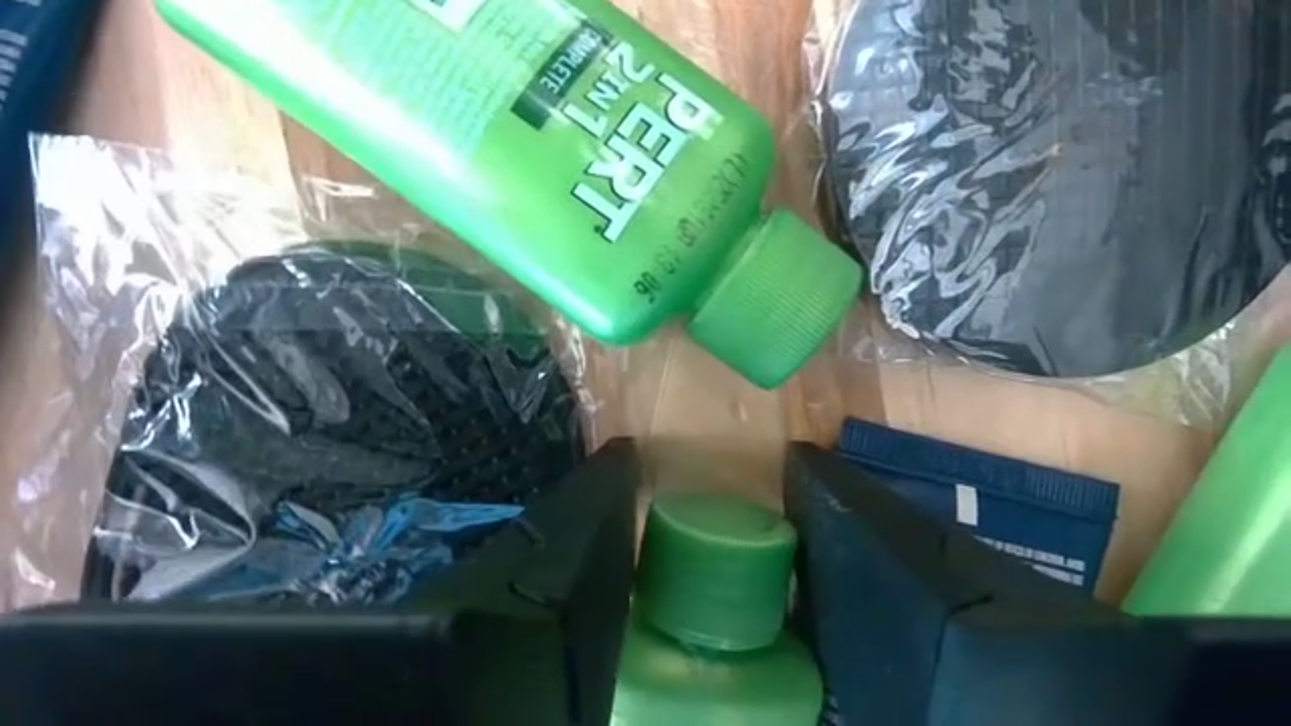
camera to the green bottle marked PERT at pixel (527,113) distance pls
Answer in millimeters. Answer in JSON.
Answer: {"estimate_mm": 77}
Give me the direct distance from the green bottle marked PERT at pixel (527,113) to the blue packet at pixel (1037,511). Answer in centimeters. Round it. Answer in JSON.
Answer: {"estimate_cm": 9}
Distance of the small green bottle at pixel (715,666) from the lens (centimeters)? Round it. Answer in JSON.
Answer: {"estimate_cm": 9}
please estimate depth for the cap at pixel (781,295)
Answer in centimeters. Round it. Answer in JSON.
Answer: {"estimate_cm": 8}
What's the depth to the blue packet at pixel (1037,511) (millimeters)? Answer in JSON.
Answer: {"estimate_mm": 99}
